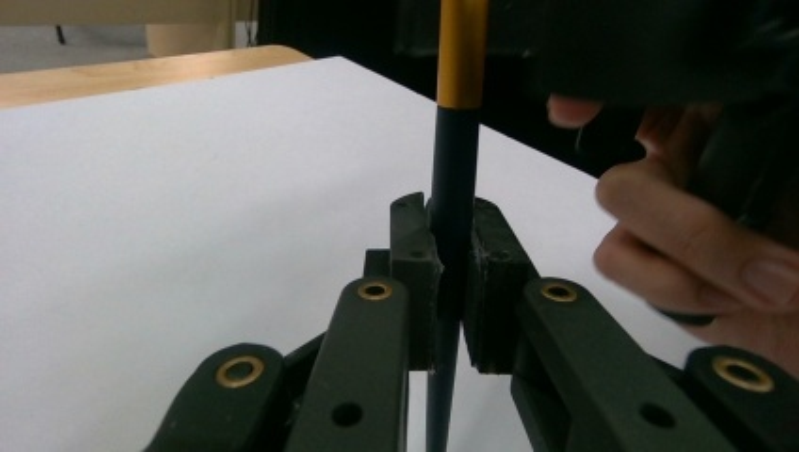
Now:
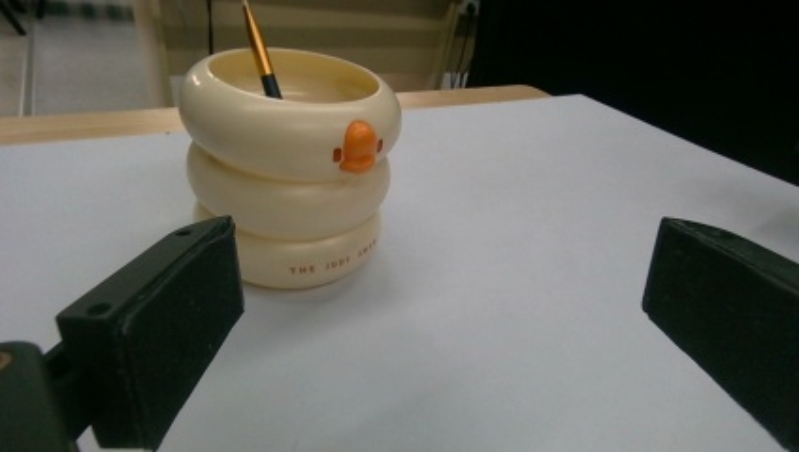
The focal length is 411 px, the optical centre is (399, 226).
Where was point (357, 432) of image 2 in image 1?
out of view
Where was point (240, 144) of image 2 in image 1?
out of view
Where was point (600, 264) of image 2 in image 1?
hidden
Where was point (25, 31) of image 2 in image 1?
out of view
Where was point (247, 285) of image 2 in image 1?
out of view
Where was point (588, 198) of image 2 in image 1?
[292, 232]
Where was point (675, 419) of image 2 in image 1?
out of view
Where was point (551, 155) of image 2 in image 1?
[258, 161]
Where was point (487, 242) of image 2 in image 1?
[27, 405]
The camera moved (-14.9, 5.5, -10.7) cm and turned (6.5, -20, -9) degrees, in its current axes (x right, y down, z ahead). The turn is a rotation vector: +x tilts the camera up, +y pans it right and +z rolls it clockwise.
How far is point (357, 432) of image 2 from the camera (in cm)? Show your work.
Match in image 1: out of view, so can't triangulate
Depth by eye ≈ 16.5 cm
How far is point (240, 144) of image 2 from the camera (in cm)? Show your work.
Match in image 1: out of view, so can't triangulate
Depth by eye ≈ 16.5 cm
